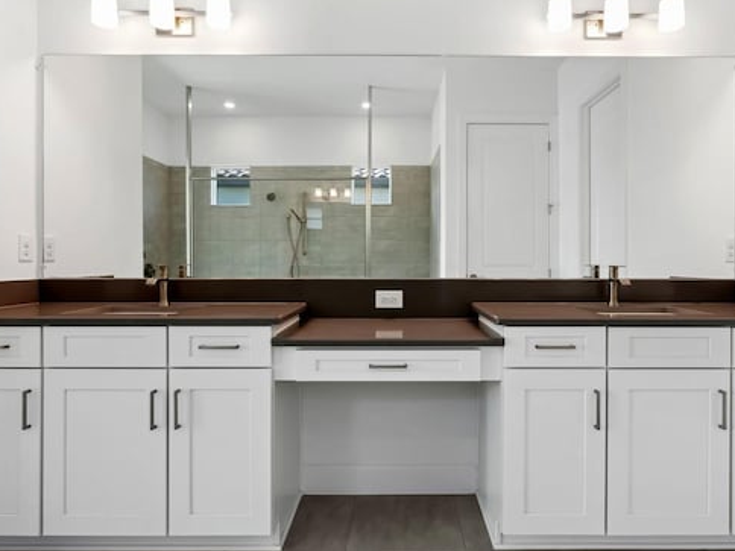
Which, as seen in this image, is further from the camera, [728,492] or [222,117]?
[222,117]

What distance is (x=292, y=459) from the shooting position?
2.57m

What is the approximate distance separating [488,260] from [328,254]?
2.35ft

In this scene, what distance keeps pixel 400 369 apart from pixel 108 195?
1.60 metres

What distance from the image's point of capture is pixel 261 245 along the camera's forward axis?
8.96 ft

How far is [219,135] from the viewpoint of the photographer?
8.97ft

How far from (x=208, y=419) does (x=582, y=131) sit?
6.50ft

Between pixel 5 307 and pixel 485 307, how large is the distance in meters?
1.96

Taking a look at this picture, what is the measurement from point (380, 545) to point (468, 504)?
0.54m

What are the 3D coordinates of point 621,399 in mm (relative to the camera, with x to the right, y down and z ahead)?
(888, 434, 2090)

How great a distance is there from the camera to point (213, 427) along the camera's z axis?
2.12m

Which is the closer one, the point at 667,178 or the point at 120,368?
the point at 120,368

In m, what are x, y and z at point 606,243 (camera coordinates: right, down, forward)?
(1.07, -0.14, 2.69)

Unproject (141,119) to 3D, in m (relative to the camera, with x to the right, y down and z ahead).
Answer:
(-1.01, -0.70, 2.74)

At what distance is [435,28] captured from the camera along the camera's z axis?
8.89 feet

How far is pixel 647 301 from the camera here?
271 centimetres

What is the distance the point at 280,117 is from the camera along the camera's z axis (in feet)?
8.94

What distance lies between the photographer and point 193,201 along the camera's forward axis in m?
2.73

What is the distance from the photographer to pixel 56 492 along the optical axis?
2.12 meters

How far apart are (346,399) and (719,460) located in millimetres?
1495

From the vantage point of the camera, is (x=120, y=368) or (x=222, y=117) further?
(x=222, y=117)
